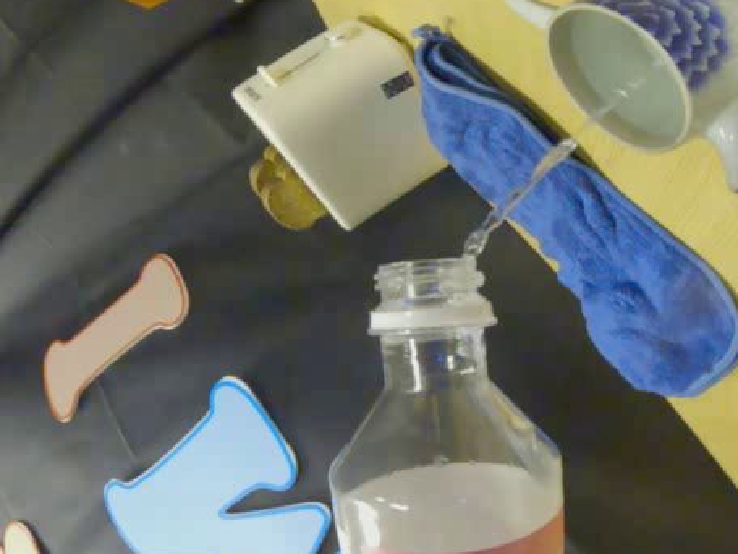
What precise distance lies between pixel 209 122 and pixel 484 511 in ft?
2.534

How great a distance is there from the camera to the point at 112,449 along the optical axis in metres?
0.638

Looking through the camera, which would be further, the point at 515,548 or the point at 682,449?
the point at 682,449

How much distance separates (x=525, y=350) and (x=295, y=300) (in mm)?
283

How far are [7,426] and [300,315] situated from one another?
631 millimetres

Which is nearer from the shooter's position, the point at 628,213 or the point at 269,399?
the point at 628,213

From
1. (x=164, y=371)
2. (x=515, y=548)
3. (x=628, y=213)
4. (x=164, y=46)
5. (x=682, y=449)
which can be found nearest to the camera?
(x=515, y=548)

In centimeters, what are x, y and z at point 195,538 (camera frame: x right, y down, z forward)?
(-23.5, 35.9, 55.1)

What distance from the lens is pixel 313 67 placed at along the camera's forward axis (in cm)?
45.1

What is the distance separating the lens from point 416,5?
0.389 meters

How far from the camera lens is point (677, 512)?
0.414 m

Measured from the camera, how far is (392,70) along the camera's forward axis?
454mm

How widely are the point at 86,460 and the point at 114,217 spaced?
1.395 ft

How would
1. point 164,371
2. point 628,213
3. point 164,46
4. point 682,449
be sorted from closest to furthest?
point 628,213 → point 682,449 → point 164,46 → point 164,371

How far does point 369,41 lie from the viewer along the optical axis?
453 millimetres

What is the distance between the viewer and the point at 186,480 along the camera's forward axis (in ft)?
1.915

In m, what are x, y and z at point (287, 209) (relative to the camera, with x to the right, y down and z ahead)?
(-0.090, -0.085, 0.559)

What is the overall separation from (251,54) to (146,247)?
1.184 feet

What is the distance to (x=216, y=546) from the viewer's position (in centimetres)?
54.0

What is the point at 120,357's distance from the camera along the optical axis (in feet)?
2.262

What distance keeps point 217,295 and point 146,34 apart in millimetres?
397

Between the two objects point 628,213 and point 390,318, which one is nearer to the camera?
point 390,318

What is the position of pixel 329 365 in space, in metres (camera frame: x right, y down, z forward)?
(-0.047, 0.113, 0.585)
